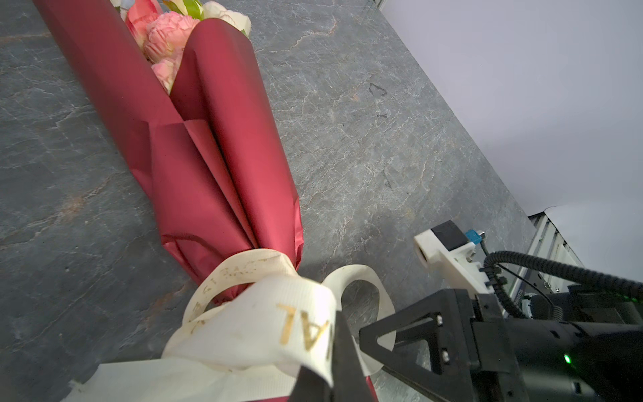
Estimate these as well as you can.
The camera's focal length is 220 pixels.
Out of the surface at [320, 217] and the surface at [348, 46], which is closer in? surface at [320, 217]
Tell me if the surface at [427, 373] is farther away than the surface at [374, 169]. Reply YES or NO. NO.
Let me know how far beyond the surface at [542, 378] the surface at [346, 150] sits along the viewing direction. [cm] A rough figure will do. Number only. 20
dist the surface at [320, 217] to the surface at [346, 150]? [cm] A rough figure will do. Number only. 12
